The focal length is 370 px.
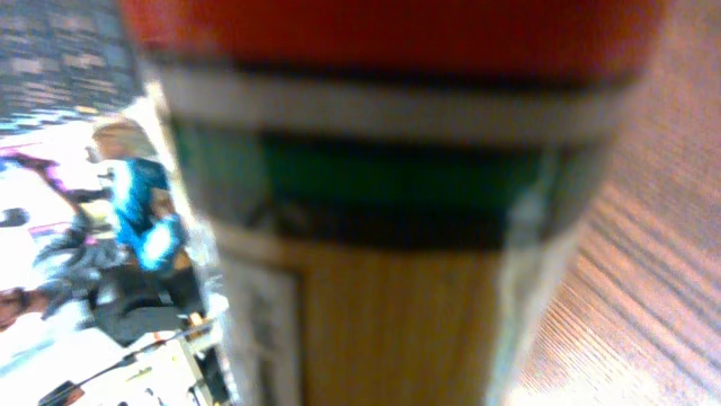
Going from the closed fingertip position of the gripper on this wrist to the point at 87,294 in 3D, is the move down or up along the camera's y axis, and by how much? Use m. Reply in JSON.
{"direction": "down", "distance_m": 0.068}

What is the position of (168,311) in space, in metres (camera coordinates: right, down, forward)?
(-0.221, 0.129, 0.425)

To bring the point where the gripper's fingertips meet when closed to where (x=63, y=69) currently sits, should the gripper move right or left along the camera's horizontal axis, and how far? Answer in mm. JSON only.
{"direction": "left", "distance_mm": 370}

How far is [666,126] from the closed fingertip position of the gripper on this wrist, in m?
0.109

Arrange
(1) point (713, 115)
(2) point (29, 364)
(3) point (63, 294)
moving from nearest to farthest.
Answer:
(1) point (713, 115), (2) point (29, 364), (3) point (63, 294)

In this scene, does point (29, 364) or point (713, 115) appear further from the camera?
point (29, 364)

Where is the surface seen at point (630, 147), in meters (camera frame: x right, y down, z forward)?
(0.087, -0.017, 0.116)

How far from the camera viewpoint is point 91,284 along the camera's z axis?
40.7 centimetres

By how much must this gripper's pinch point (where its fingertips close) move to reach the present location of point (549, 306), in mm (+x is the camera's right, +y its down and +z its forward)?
(82, 9, 59)

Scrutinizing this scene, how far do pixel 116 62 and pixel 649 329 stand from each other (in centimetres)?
60.7

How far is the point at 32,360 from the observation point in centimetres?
37.3

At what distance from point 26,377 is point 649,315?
53.0 cm

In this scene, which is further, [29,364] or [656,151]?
[29,364]

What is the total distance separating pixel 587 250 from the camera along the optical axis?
135 mm

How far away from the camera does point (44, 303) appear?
1.314 ft

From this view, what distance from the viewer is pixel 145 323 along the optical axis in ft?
1.372

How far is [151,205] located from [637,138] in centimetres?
206.3

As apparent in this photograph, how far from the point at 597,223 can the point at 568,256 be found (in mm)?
18

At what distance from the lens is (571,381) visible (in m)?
0.158

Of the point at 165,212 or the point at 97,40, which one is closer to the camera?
the point at 97,40

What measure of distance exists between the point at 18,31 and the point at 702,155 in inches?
23.71

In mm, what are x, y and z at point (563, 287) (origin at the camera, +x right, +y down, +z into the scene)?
(83, 34, 147)

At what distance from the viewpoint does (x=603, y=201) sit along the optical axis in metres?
0.127

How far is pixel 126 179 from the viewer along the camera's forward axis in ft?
6.054

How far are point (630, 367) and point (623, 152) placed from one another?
0.268 ft

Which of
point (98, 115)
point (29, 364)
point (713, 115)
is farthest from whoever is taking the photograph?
point (98, 115)

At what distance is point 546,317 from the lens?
157 mm
